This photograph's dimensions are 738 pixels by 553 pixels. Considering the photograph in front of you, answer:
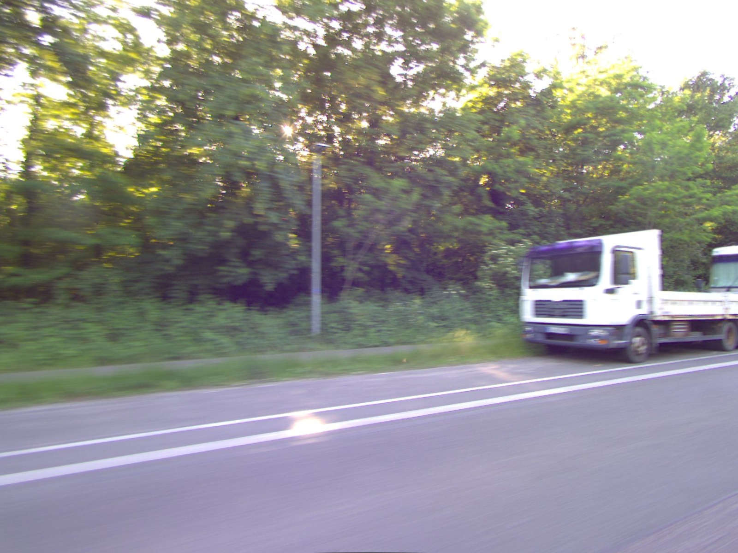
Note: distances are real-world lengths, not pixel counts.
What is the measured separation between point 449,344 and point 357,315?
362 centimetres

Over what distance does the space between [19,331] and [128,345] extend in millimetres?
2141

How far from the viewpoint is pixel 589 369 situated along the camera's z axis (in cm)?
832

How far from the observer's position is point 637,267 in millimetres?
9914

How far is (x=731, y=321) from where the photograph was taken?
1212 cm

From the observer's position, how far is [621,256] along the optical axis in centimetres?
904

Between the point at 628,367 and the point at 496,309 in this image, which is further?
the point at 496,309

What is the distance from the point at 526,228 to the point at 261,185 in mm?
15117

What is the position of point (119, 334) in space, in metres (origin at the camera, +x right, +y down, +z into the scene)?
(-6.01, 1.34, 11.00)

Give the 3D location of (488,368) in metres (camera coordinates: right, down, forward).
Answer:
(2.24, 1.66, 8.45)

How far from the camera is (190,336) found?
11.5 meters

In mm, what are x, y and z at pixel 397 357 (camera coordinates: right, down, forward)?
(588, 1613, 9426)

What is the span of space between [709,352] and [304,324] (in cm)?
1022

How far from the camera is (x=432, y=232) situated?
17958 millimetres

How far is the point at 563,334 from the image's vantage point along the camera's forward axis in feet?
33.4

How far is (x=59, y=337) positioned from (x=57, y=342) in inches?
9.3

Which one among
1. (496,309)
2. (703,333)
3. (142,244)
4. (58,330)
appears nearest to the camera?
(58,330)

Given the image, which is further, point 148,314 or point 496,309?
point 496,309

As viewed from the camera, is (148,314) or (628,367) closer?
(628,367)

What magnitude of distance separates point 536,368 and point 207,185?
8.44 metres

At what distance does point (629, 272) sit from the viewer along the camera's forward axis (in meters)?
10.1

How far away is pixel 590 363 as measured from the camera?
9.09m

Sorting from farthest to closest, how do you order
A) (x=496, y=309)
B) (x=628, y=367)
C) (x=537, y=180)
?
(x=537, y=180) → (x=496, y=309) → (x=628, y=367)
